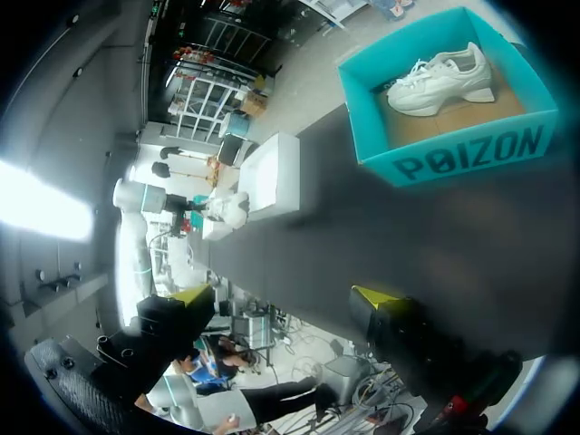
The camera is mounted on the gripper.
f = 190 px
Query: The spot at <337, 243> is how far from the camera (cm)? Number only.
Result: 51.2
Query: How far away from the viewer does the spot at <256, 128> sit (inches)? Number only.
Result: 125.2
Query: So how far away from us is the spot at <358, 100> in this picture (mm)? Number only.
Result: 340
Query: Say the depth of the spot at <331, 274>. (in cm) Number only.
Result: 51.6
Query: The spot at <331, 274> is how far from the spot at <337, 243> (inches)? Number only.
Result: 3.6
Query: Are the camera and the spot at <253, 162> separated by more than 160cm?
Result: nope
